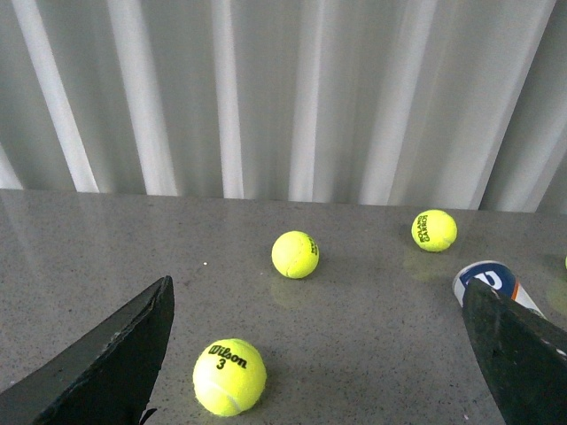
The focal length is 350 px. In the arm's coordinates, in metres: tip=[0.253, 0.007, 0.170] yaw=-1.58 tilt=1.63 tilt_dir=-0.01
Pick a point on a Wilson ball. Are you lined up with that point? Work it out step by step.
Wilson ball: pixel (229, 377)
Going straight down, the gripper lands: below the picture
Offset right in the picture: about -0.051 m
Offset up in the picture: about 0.133 m
Picture right, in the arm's axes = (cos(yaw), sin(yaw)) = (cos(-1.58), sin(-1.58)) = (-0.009, -1.000)
Picture up, in the arm's axes = (-sin(yaw), cos(yaw)) = (1.000, -0.009)
Move = offset right * picture right + offset up * picture up = -0.051 * (-0.009, -1.000) + 0.133 * (1.000, -0.009) = (0.133, 0.050) m
Target = tip + move = (0.253, 0.007) + (0.133, 0.050) = (0.386, 0.057) m
Distance to move = sqrt(0.133^2 + 0.050^2) = 0.142 m
Lined up (within 0.02 m)? 0.142 >= 0.02, so no
